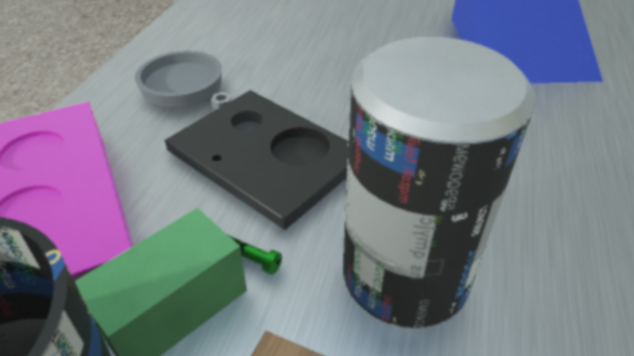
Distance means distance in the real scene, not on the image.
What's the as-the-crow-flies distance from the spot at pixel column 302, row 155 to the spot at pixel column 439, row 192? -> ~0.17 m
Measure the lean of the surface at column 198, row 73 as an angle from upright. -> ~89 degrees
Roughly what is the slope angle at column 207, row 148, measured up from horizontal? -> ~1 degree
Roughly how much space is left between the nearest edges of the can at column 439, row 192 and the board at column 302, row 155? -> ~0.04 m
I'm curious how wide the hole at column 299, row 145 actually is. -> ~0.04 m
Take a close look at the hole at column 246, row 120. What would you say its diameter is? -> ~0.02 m
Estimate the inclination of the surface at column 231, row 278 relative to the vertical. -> ~0 degrees
